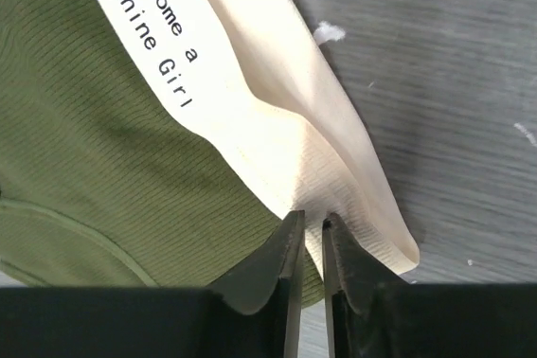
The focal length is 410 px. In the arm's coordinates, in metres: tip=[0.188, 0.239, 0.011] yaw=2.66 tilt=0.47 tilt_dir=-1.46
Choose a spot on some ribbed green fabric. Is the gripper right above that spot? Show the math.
Ribbed green fabric: pixel (52, 136)
Spot straight below the gripper: (314, 217)
Gap right in the image: about -0.108 m
Gap up in the image: about 0.021 m
Image right, in the arm's axes = (cos(yaw), sin(yaw)) = (cos(2.66), sin(2.66)) = (-0.886, 0.463)
Image up, in the arm's axes = (-sin(yaw), cos(yaw)) = (-0.463, -0.886)
Move = gap right * image right + gap up * image up = -0.108 * (-0.886, 0.463) + 0.021 * (-0.463, -0.886) = (0.086, -0.069) m
Target = tip + move = (0.188, 0.239) + (0.086, -0.069) = (0.274, 0.170) m
Length of the move = sqrt(0.086^2 + (-0.069)^2) = 0.110 m
Lined up (within 0.02 m)? 0.110 >= 0.02, so no
